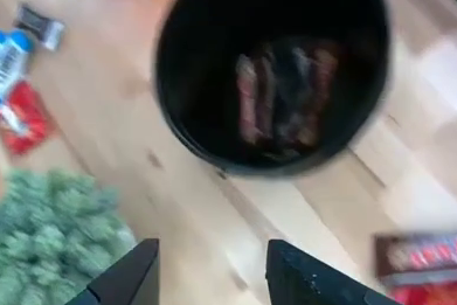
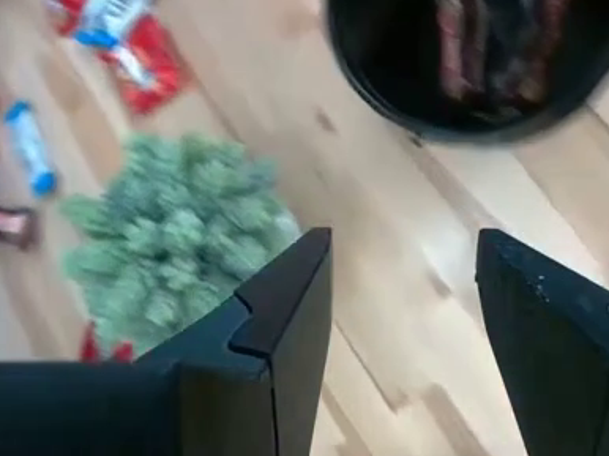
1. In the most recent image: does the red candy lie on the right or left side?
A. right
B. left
B. left
